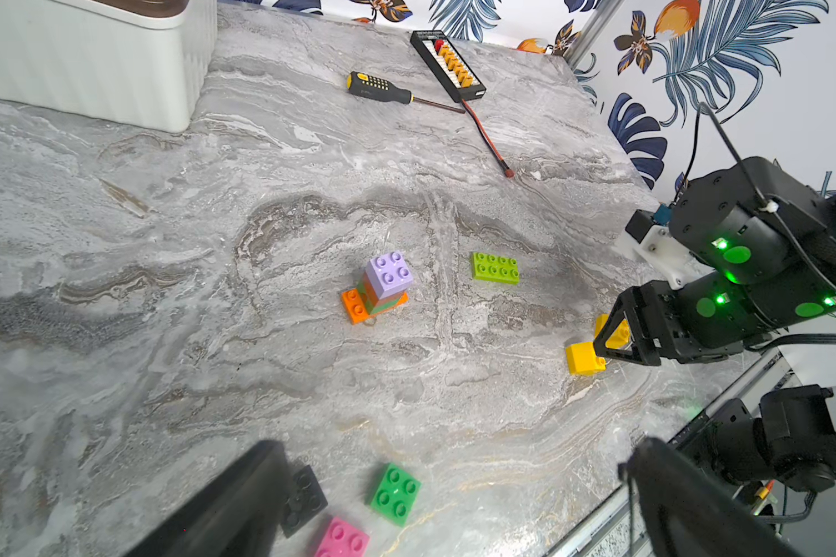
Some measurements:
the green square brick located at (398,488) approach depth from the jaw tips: 128 mm.
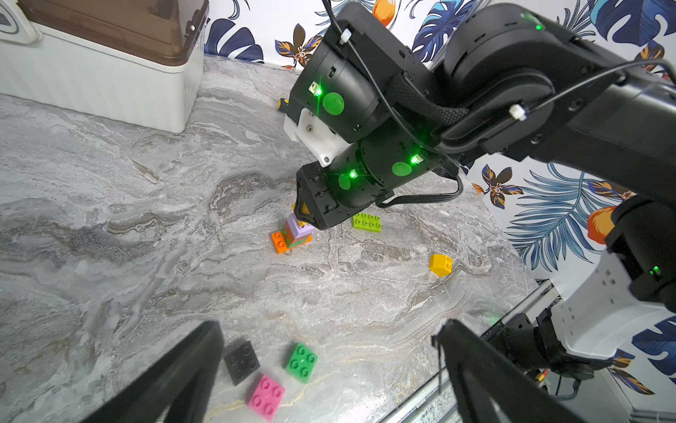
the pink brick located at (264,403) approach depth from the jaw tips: 82 mm.
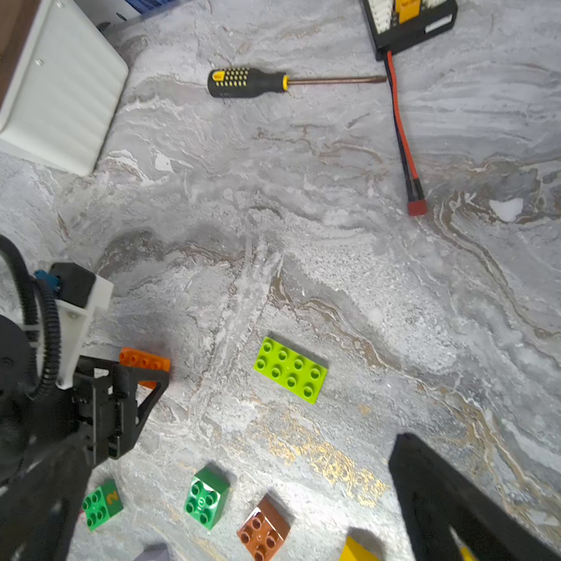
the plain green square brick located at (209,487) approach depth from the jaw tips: 115 mm.
